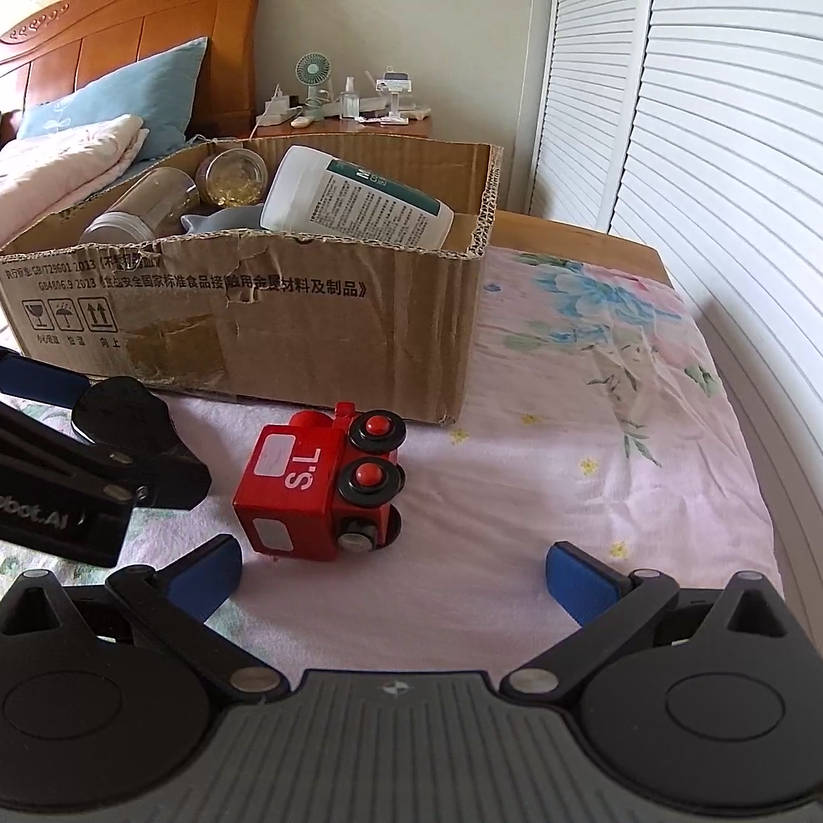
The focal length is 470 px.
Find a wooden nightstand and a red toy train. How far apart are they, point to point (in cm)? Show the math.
Wooden nightstand: pixel (348, 124), depth ~ 102.8 cm
Red toy train: pixel (320, 488), depth ~ 13.9 cm
Gap in the image plane ~ 82.8 cm
Depth gap = 102.8 - 13.9 = 88.9 cm
Total distance = sqrt(gap in the image plane**2 + depth gap**2) = sqrt(82.8**2 + 88.9**2) = 121.5 cm
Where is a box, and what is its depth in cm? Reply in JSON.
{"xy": [285, 330], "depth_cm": 16.8}
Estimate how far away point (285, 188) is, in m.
0.188
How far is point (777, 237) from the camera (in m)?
0.275
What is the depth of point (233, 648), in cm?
6.4
